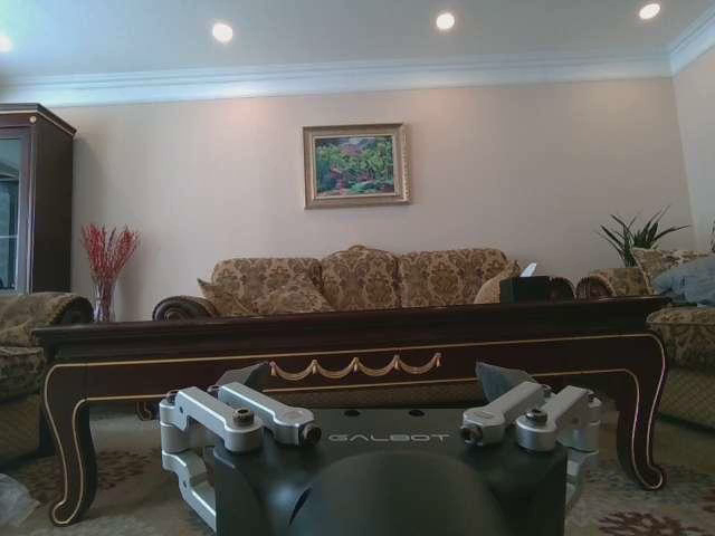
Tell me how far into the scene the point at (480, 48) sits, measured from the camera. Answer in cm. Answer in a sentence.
The camera is separated from the point at (480, 48) by 327.2 centimetres.
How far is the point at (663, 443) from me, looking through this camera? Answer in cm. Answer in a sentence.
The depth of the point at (663, 443) is 145.6 centimetres.
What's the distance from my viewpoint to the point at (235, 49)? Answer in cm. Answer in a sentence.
Seen from the camera, the point at (235, 49) lies at a depth of 313.5 centimetres.
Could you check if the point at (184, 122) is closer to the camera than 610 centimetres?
yes
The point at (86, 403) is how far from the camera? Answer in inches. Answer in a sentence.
Measured from the camera, the point at (86, 403) is 43.3 inches away.
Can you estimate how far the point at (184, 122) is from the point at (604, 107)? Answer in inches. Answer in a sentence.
A string stretched from the point at (604, 107) to the point at (184, 122) would measure 127.8 inches.
